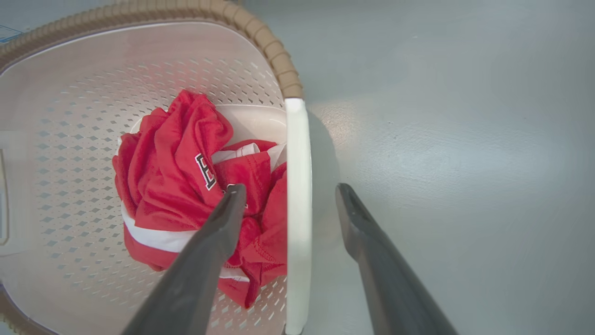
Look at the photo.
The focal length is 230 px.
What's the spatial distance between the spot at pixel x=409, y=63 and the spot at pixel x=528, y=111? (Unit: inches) 4.5
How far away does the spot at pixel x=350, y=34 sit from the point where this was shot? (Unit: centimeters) 23.0
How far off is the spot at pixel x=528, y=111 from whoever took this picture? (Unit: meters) 0.196
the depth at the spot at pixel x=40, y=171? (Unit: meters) 0.216
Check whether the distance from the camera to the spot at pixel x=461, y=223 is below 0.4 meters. yep
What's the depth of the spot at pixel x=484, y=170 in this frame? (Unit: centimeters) 20.9
